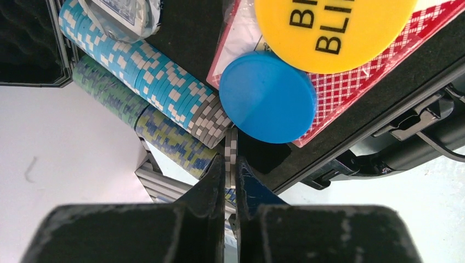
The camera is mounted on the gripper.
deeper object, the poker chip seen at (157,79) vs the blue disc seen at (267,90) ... The poker chip
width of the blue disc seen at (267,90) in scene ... 49 mm
